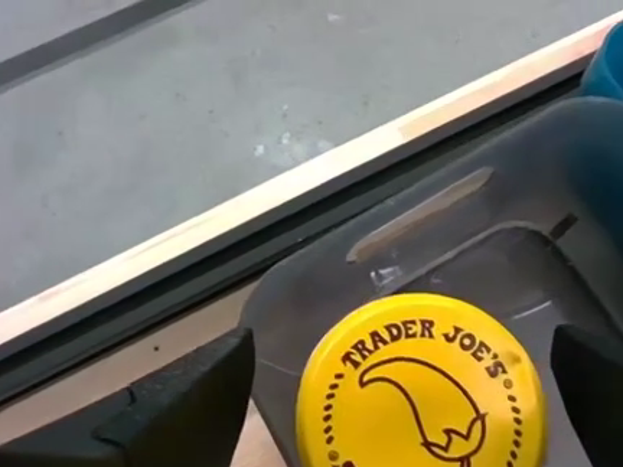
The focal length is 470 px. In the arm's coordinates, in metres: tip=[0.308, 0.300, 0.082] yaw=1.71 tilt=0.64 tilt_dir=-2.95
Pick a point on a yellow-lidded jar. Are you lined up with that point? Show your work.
Yellow-lidded jar: pixel (423, 411)
Where the gripper would land if it went straight down: (405, 345)
Error right in the picture ≈ 0.002 m
Error up in the picture ≈ -0.014 m
Picture right, in the arm's axes = (cos(yaw), sin(yaw)) = (cos(1.71), sin(1.71)) = (-0.139, 0.990)
Picture up, in the arm's axes = (-sin(yaw), cos(yaw)) = (-0.990, -0.139)
Move = error right × picture right + error up × picture up = 0.002 × (-0.139, 0.990) + (-0.014) × (-0.990, -0.139) = (0.014, 0.004) m
Target = tip + move = (0.308, 0.300) + (0.014, 0.004) = (0.322, 0.304) m
Distance to move = √(0.014² + 0.004²) = 0.015 m
Lined up (within 0.02 m)? 0.015 < 0.02, so yes
